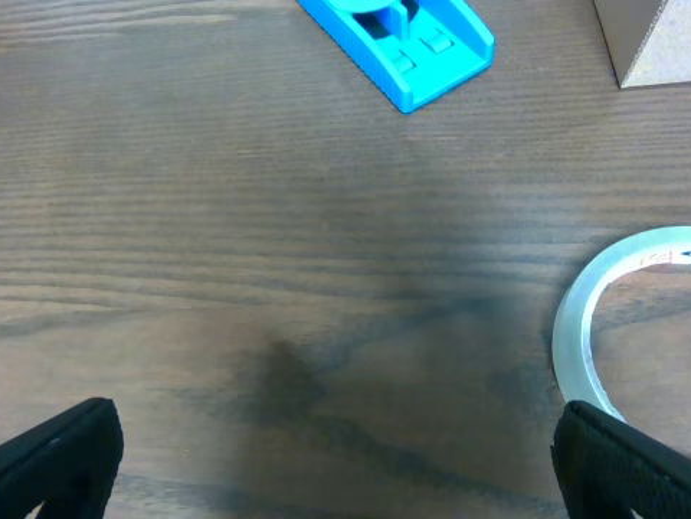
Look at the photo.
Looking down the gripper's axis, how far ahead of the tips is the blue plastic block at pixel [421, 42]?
About 18.0 cm.

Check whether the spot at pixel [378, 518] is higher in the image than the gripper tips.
No.

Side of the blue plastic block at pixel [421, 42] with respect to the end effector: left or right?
From what I can see, right.

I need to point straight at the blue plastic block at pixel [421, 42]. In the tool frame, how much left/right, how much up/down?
It's 4.3 cm right and 6.7 cm up in the gripper's frame.

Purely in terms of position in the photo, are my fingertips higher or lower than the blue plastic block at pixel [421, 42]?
In the photo, the fingertips appear lower than the blue plastic block at pixel [421, 42].

